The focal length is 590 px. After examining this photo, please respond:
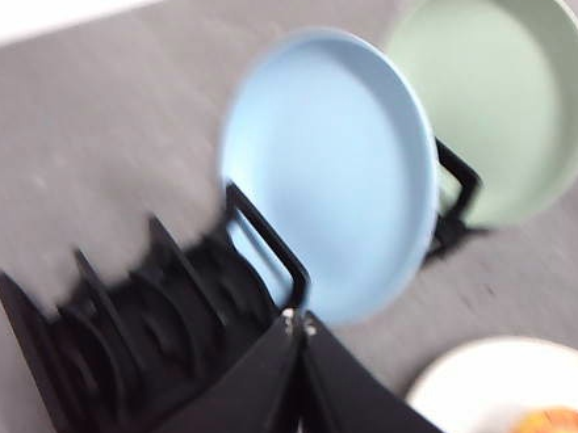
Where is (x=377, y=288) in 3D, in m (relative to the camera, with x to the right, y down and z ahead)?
(0.059, 0.048, 0.398)

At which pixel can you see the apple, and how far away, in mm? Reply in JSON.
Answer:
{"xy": [564, 429], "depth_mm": 352}

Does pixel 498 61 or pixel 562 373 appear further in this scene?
pixel 498 61

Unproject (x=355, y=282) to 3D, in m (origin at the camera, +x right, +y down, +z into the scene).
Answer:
(0.047, 0.047, 0.422)

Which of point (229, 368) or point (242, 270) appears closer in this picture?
point (229, 368)

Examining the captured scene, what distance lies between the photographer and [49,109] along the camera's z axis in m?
0.62

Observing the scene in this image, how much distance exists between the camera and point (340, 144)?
42.9 cm

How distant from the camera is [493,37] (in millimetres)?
483

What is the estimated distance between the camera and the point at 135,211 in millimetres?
537

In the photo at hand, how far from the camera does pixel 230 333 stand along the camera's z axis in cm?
43.5

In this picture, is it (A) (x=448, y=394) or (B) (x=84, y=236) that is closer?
(A) (x=448, y=394)

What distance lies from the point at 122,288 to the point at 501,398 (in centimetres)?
29.2

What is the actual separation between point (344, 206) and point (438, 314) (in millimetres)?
128

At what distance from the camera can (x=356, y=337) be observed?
0.46m

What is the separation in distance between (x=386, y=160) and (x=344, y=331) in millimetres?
145

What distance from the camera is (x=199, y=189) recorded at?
557 mm

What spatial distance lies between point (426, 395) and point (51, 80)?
0.50m

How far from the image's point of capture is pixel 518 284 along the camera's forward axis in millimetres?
500
